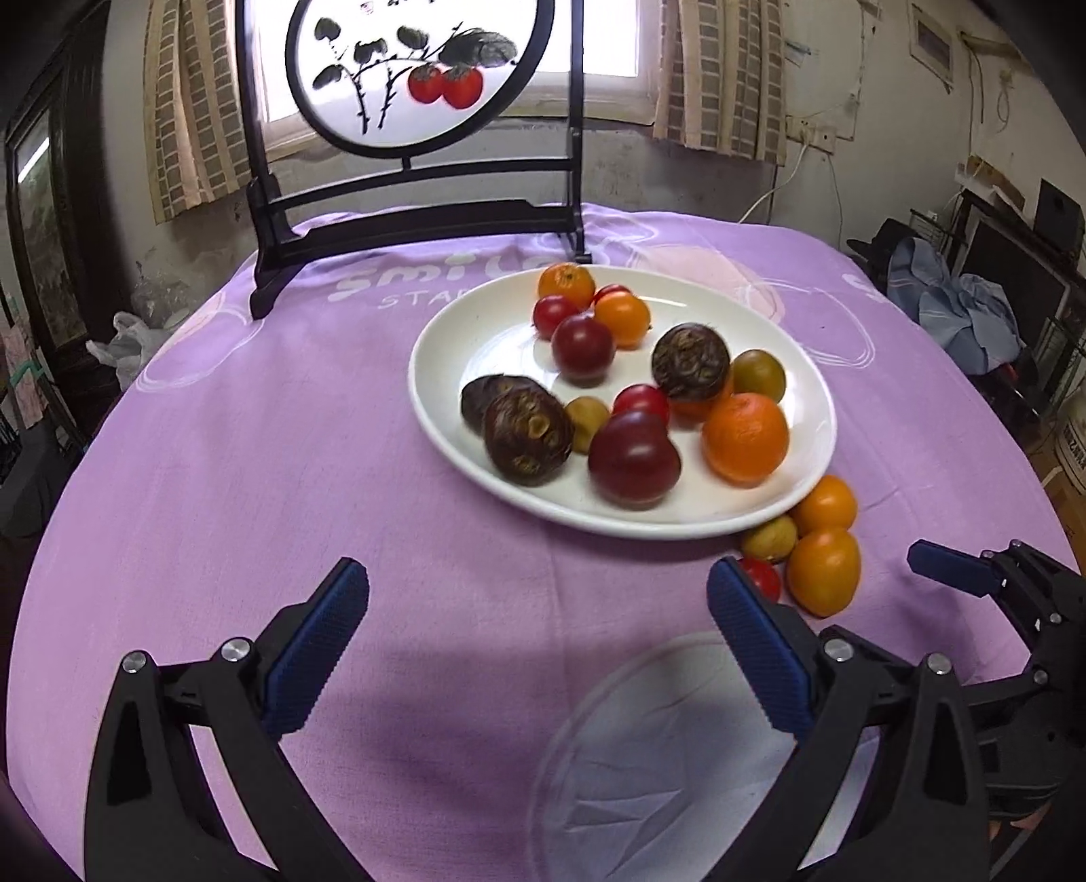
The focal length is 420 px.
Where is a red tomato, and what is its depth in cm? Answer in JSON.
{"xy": [643, 396], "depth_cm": 20.3}
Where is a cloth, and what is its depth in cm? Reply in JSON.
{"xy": [518, 650], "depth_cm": 15.2}
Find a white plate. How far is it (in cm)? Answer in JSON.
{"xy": [484, 332], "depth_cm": 28.5}
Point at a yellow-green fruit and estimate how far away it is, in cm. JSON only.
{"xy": [771, 543], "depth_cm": 16.2}
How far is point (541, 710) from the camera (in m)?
0.135
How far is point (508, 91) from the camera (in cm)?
26.4
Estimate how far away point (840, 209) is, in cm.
86.8
